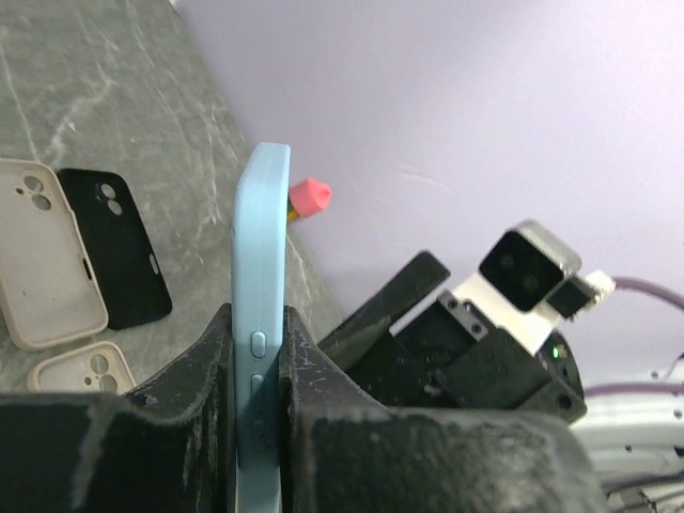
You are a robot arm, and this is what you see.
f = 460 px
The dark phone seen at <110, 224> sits 42.6 centimeters from the camera.
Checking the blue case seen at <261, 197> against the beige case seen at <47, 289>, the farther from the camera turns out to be the beige case.
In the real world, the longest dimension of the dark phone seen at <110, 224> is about 15.4 centimeters.
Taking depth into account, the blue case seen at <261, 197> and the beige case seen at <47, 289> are 30.2 centimeters apart.
